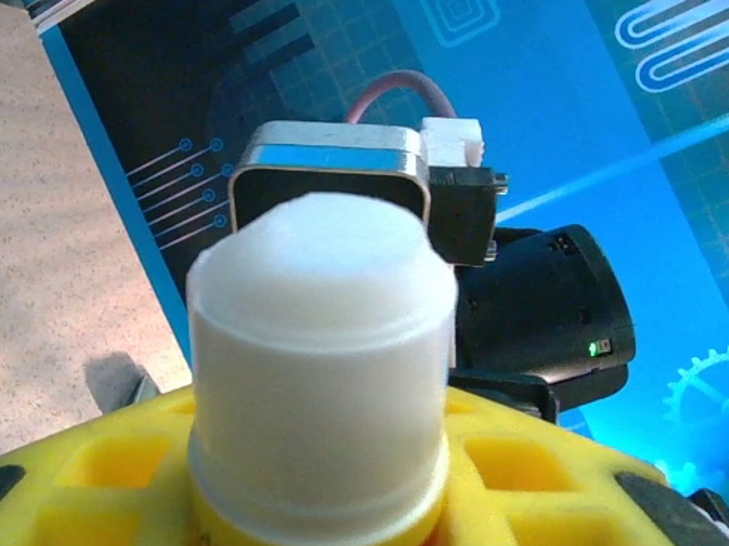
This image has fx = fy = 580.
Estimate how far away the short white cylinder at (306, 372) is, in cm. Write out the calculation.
True size ≈ 2.3 cm
Endpoints: (195, 372), (446, 372)
Size in pixels = 446 - 195 = 251 px
Distance = focal length * true size / size in pixels = 580 * 2.3 / 251 = 5.3 cm
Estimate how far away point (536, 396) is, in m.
0.151
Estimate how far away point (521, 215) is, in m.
0.681
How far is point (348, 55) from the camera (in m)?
0.712
